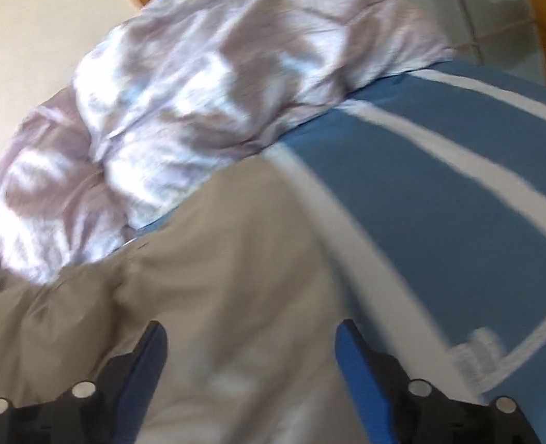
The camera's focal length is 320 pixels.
Prompt: Where in the image do you see a bed, and how far from the camera (in millimetres)?
Response: <512, 232>, 169 mm

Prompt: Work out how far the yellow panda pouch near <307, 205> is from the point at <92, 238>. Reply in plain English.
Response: I'd need a view that shows the yellow panda pouch, and this one doesn't.

